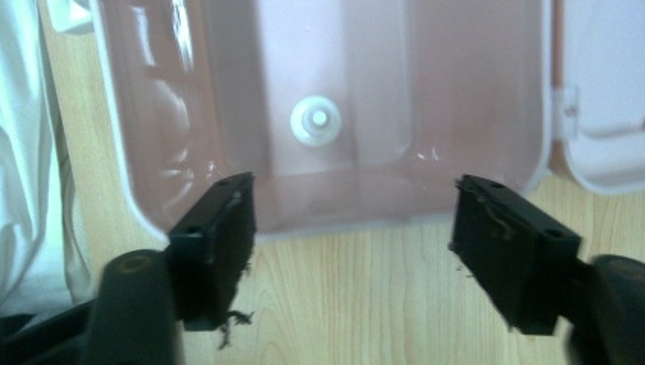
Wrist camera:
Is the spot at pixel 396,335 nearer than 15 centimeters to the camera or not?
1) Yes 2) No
2)
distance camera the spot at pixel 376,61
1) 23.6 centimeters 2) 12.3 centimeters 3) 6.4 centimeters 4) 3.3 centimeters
1)
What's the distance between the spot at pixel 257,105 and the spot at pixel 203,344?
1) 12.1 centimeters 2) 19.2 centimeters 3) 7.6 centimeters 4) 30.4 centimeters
2)
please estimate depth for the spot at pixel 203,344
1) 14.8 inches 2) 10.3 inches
2)
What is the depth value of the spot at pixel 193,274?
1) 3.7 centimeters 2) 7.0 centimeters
2)
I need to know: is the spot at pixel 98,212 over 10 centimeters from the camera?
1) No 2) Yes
2)
